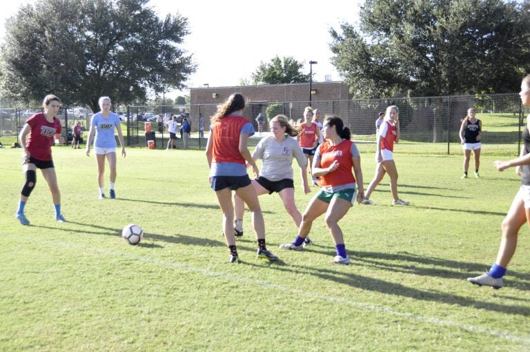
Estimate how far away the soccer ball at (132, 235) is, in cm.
690.6
